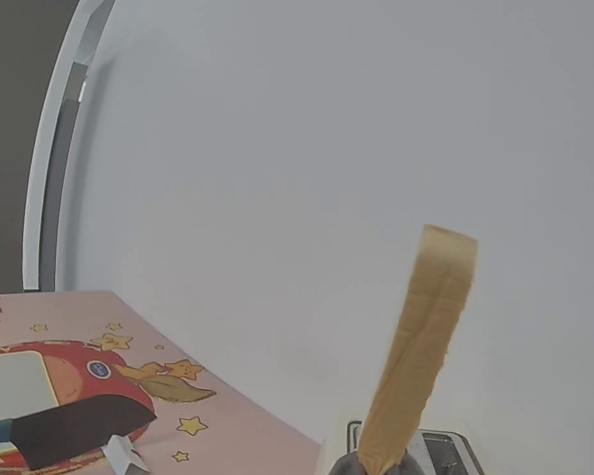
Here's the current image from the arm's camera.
Is pixel (509,298) more in the foreground than pixel (298,291)?
Answer: Yes.
Depth reading at pixel (327,159)?
Answer: Approx. 446 millimeters.
Along the viewing direction, how far away is pixel (300,271)?
Answer: Approx. 459 millimeters.
Please report the distance between the lens and pixel (386,469).
Answer: Approx. 66 millimeters.
Tell me the distance from the camera to pixel (83,134).
Answer: Approx. 1328 millimeters.
I need to know: is pixel (261,371) over 300 millimeters from the camera?
Answer: Yes.
